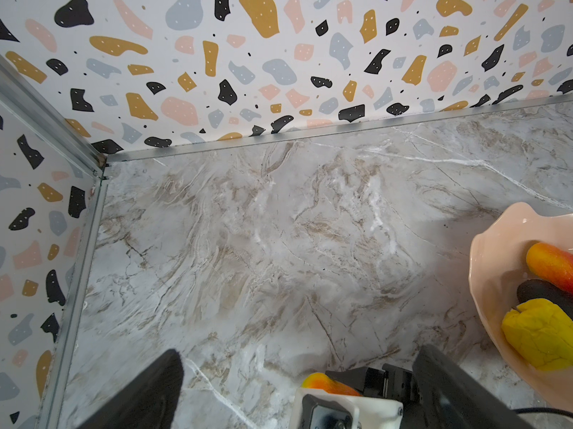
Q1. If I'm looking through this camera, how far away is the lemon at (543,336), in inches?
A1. 9.7 inches

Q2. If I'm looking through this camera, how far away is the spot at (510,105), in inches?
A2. 20.1 inches

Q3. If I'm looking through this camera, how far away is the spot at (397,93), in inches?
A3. 19.0 inches

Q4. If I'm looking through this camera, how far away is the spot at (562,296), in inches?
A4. 11.2 inches

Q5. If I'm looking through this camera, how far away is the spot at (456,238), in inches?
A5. 14.7 inches

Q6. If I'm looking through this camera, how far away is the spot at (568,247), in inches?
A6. 12.7 inches

